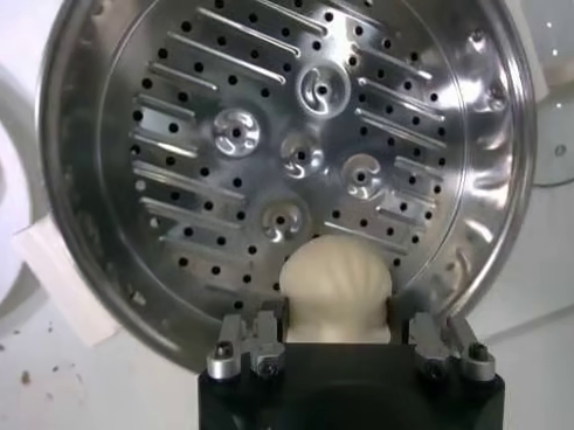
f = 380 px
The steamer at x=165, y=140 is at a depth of 11.1 in.
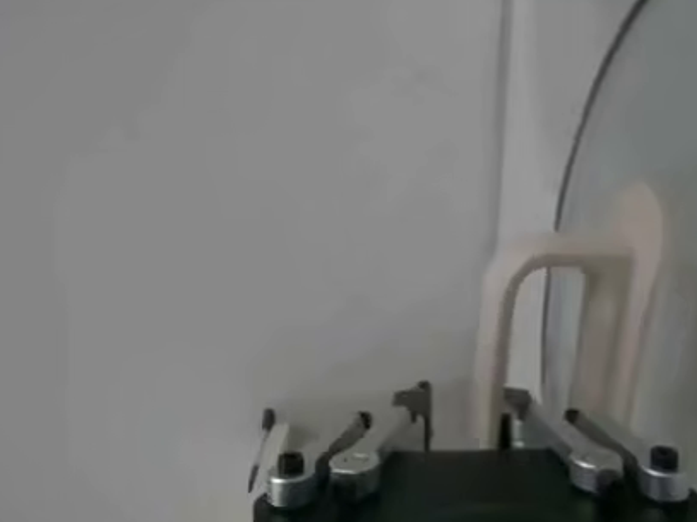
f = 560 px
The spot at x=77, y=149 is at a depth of 19.3 in.
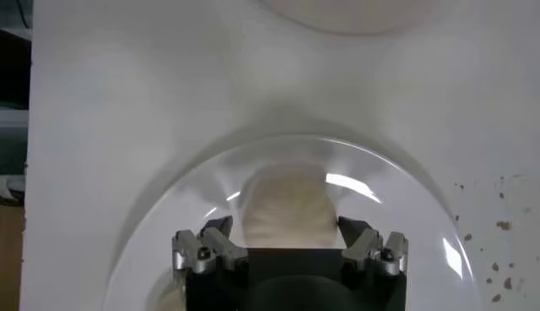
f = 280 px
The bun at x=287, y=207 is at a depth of 9.7 in.
